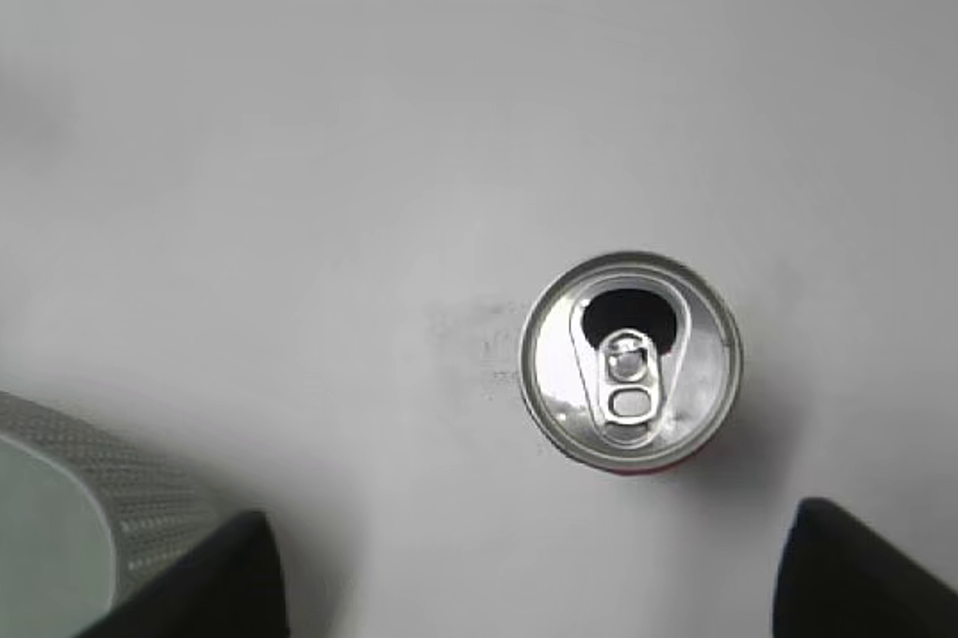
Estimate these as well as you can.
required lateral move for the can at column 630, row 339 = right
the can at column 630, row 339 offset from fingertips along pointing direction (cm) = 10.2
